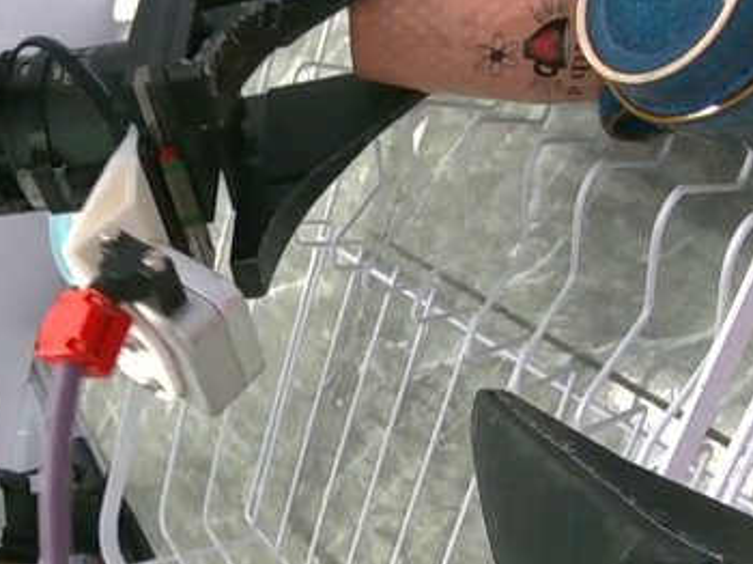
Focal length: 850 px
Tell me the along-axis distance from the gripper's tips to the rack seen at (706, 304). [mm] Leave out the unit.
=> 120
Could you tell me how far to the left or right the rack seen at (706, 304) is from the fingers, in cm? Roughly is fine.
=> right by 17
